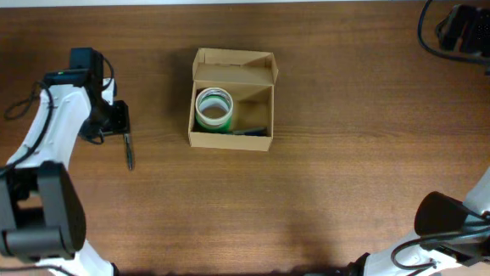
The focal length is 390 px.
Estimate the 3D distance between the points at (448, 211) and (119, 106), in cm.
60.3
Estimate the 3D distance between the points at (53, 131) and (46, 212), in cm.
11.4
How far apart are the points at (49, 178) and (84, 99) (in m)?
0.183
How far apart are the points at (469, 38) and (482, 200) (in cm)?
25.9
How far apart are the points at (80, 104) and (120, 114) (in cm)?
20.4
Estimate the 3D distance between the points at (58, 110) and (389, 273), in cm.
56.4
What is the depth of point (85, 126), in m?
0.789
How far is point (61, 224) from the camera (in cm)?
46.2
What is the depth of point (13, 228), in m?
0.460
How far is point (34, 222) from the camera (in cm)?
47.3
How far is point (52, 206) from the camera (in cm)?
45.6
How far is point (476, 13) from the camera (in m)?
0.550
